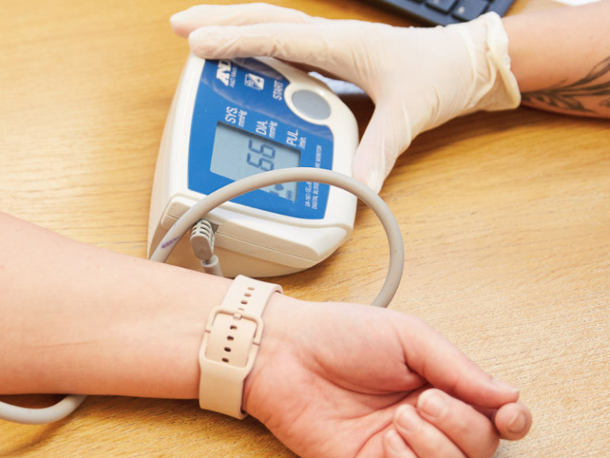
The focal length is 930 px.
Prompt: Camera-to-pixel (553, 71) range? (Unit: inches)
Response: 27.0 inches.

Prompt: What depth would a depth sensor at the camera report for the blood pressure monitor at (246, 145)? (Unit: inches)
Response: 23.3 inches.

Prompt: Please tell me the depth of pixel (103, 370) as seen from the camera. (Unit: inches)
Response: 19.8 inches.

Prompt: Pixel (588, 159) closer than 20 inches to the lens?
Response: Nope.

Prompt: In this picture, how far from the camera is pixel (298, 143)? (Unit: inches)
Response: 24.0 inches.

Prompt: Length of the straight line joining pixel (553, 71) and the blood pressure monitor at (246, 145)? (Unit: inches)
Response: 10.0 inches.

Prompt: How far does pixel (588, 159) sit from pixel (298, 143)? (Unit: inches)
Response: 8.8 inches.

